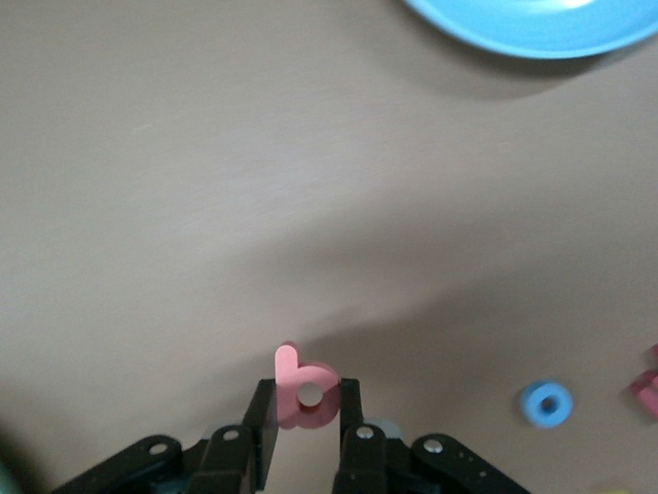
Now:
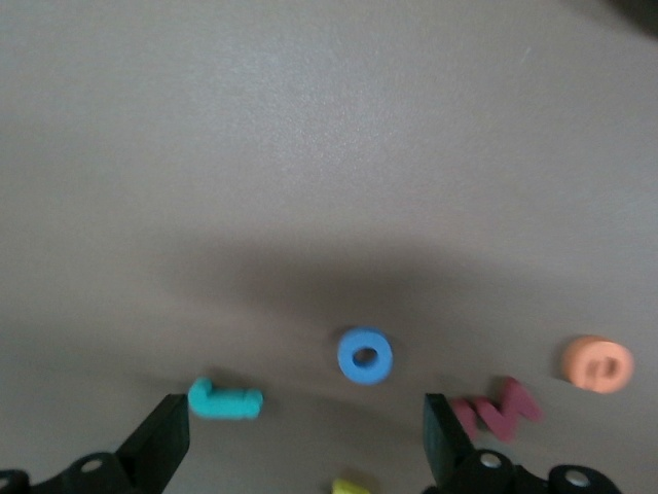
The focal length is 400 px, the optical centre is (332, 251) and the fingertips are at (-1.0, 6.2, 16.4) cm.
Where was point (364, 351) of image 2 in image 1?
[542, 400]
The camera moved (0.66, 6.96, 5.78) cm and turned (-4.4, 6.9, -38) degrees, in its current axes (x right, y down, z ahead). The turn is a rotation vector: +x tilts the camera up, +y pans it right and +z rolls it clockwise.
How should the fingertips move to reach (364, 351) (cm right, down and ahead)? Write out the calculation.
Match in image 1: (542, 400)
Lens distortion: small
With the camera's turn undone = (542, 400) rotated by (4.4, -6.9, 38) degrees = (367, 438)
Disparity in y = 438 - 351 = 87 px
Pixels from centre = 438 - 251 = 187 px
Depth = (focal length × move down - pixels from centre × move ahead) / disparity = (400 × 6.96 - 187 × 5.78) / 87 = (2784 - 1080.86) / 87 = 1703.14 / 87 = 19.6 cm
Right of the camera = (x - centre x) × depth / focal length = (364 - 332) × 19.6 / 400 = 1.6 cm
Down from the camera = (y - centre y) × depth / focal length = (351 - 251) × 19.6 / 400 = 4.9 cm
From the fingertips = (right, down, depth) - fingertips = (1.6, 4.9, 19.6) - (-1.0, 6.2, 16.4) = (2.6, -1.3, 3.2) cm
If I closed now, would that point be between the fingertips? no
